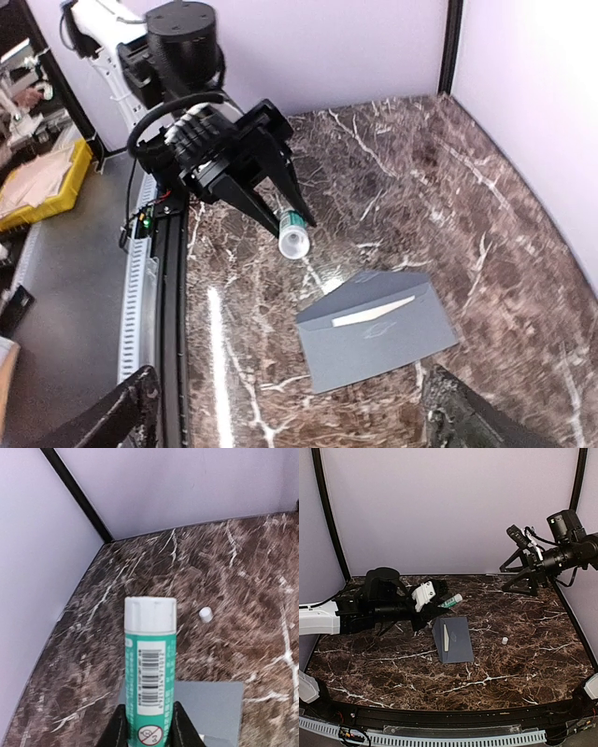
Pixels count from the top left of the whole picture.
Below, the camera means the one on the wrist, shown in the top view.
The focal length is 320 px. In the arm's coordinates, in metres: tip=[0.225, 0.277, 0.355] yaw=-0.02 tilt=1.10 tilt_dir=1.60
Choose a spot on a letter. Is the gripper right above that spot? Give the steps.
Letter: pixel (374, 312)
Where the gripper would land: (320, 422)
Offset right in the image ≈ 0.086 m
Offset up in the image ≈ 0.156 m
Image right, in the arm's axes = (cos(yaw), sin(yaw)) = (cos(-0.02), sin(-0.02)) = (1.000, -0.020)
Image up, in the arm's axes = (-sin(yaw), cos(yaw)) = (0.020, 1.000)
Move = offset right * image right + offset up * image up = 0.086 * (1.000, -0.020) + 0.156 * (0.020, 1.000) = (0.089, 0.154) m
New position = tip + move = (0.225, 0.277) + (0.089, 0.154) = (0.314, 0.431) m
Length of the move = sqrt(0.089^2 + 0.154^2) = 0.178 m
Lined up (within 0.02 m)? 0.178 >= 0.02, so no
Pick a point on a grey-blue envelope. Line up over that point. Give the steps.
Grey-blue envelope: pixel (379, 331)
Where the gripper would land: (320, 422)
Offset right in the image ≈ 0.089 m
Offset up in the image ≈ 0.124 m
Image right, in the arm's axes = (cos(yaw), sin(yaw)) = (cos(-0.02), sin(-0.02)) = (1.000, -0.020)
Image up, in the arm's axes = (-sin(yaw), cos(yaw)) = (0.020, 1.000)
Move = offset right * image right + offset up * image up = 0.089 * (1.000, -0.020) + 0.124 * (0.020, 1.000) = (0.091, 0.122) m
New position = tip + move = (0.225, 0.277) + (0.091, 0.122) = (0.316, 0.399) m
Length of the move = sqrt(0.091^2 + 0.122^2) = 0.152 m
Lined up before moving (within 0.02 m)? 0.152 >= 0.02, so no
